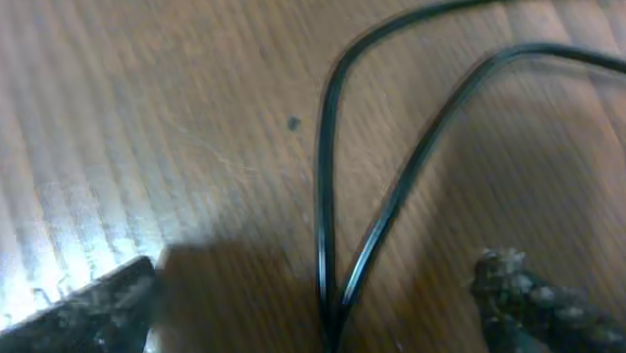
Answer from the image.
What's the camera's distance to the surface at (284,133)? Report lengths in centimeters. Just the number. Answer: 10.9
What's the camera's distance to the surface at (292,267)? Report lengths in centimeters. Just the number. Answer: 10.4
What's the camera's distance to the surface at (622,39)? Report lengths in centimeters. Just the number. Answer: 12.4
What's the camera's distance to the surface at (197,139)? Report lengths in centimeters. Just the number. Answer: 10.7
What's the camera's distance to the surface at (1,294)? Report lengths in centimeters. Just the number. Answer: 9.6
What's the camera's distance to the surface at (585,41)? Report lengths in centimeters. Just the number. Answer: 12.3
